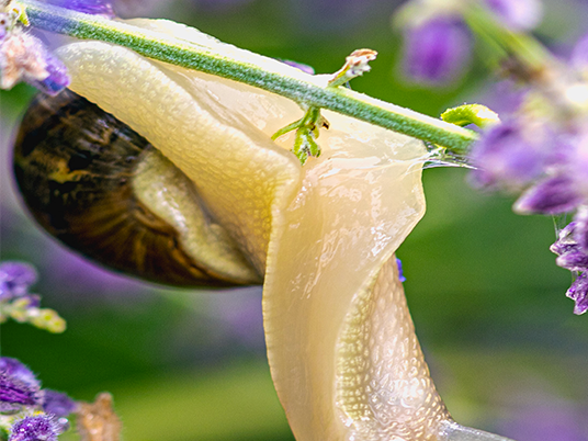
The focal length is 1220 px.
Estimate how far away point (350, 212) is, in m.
0.115
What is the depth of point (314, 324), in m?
0.116
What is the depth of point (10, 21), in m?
0.091
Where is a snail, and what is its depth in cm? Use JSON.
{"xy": [273, 245], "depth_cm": 11.3}
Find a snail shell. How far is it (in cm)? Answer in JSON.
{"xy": [119, 198], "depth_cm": 12.1}
